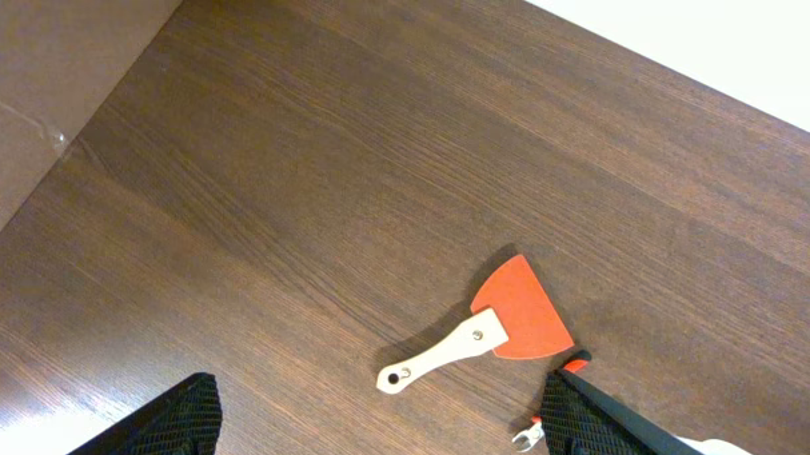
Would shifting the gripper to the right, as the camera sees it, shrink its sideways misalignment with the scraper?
yes

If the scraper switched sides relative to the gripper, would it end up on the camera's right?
no

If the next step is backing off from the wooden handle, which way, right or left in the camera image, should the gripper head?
left

